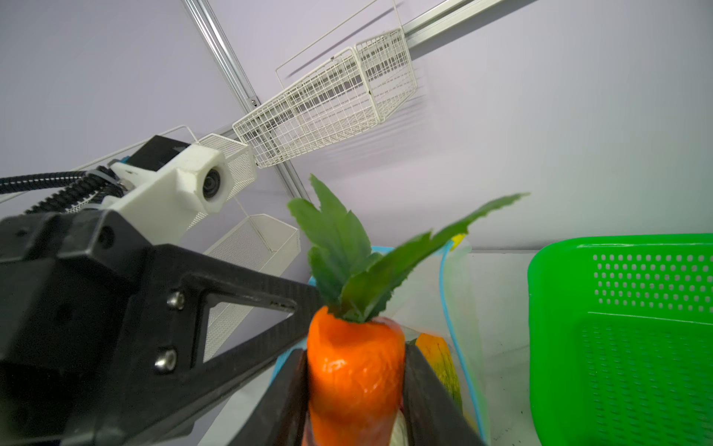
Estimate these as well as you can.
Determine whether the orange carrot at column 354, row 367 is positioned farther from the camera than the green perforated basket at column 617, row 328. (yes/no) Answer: No
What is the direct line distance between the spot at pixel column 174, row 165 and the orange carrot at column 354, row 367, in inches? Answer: 5.5
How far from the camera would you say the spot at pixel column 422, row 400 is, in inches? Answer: 2.8
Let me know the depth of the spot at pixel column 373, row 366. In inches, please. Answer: 3.1
